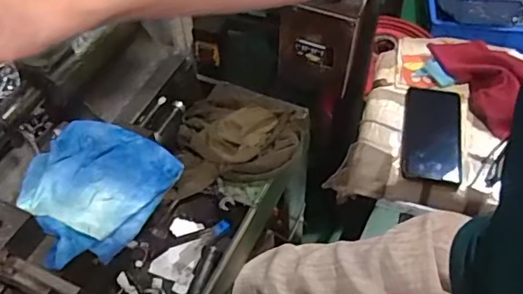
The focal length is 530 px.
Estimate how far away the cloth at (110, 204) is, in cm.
42.6
